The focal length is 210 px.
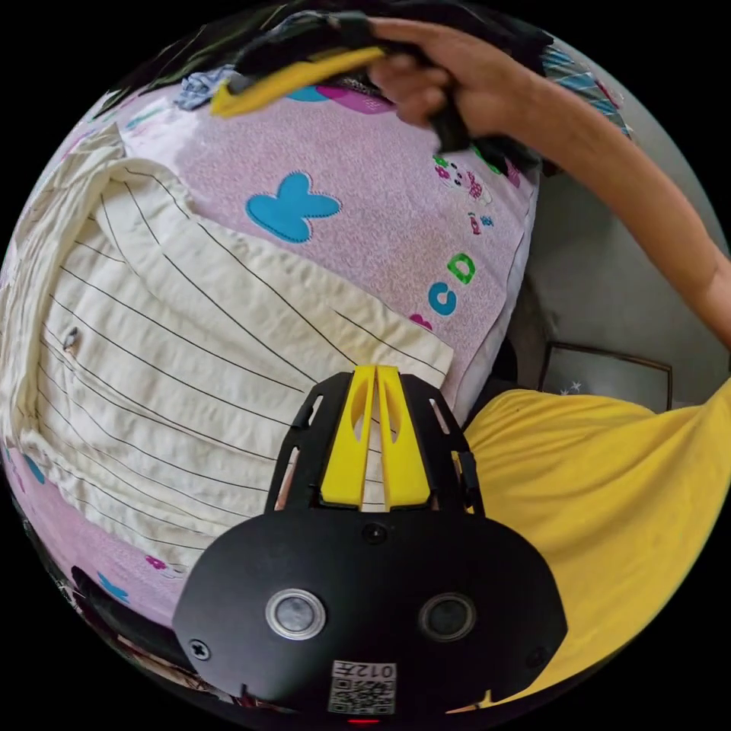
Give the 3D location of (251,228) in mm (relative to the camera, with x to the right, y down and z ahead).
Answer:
(-99, -121, 141)

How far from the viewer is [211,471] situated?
130mm

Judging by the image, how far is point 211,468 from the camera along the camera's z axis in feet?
0.427

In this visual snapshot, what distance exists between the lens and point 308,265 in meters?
0.142

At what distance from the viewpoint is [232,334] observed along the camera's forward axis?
139mm

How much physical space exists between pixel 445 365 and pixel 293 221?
0.195 meters

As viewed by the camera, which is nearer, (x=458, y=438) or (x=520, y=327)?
(x=458, y=438)

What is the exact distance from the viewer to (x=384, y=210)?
198 millimetres

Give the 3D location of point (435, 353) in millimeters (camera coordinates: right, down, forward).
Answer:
(62, -17, 194)

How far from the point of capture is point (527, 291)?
1620 millimetres

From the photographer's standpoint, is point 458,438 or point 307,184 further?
point 307,184

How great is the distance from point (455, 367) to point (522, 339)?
73.96 inches

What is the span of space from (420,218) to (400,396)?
0.233 m

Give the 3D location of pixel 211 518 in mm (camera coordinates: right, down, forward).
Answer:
(-136, 126, 128)

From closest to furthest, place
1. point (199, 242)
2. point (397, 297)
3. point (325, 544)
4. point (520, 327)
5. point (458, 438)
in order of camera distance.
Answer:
point (325, 544) → point (458, 438) → point (199, 242) → point (397, 297) → point (520, 327)

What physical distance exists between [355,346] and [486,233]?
30.3 cm

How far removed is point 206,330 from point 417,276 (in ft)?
0.684

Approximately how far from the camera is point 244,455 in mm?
146

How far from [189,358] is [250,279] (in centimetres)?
7.5

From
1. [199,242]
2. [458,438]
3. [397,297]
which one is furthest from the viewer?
[397,297]

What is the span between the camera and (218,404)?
0.455ft

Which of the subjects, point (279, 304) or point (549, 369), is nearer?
point (279, 304)

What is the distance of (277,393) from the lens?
158mm
